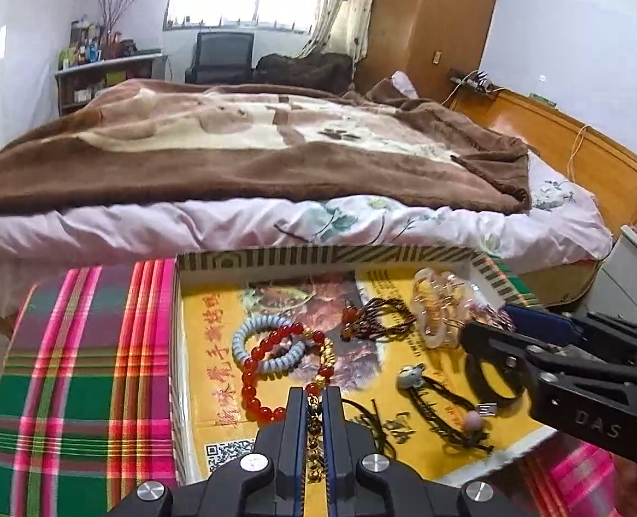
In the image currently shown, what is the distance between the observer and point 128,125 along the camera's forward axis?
26.20 inches

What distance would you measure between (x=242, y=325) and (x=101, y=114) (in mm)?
861

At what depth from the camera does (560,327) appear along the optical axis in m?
0.163

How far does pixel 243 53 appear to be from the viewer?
2141 millimetres

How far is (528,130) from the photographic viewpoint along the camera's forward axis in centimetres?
143.1

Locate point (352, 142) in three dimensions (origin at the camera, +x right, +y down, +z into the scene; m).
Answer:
(0.102, -0.362, 0.994)

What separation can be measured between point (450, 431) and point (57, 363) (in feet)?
0.988

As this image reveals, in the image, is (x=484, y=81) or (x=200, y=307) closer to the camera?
(x=200, y=307)

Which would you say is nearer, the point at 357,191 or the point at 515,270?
the point at 357,191

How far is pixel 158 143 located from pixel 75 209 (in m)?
0.317

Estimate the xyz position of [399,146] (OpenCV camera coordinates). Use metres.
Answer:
(0.273, -0.389, 1.085)

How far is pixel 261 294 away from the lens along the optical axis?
292mm

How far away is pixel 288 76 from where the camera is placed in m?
2.048

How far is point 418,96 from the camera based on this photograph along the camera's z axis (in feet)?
6.166

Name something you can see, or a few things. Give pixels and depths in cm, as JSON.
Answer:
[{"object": "plaid cloth", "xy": [76, 380], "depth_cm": 18.7}, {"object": "bed", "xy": [265, 145], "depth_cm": 78.5}]

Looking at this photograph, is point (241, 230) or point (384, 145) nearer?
point (241, 230)

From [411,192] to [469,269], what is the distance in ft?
1.313

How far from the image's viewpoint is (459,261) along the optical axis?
0.376 metres
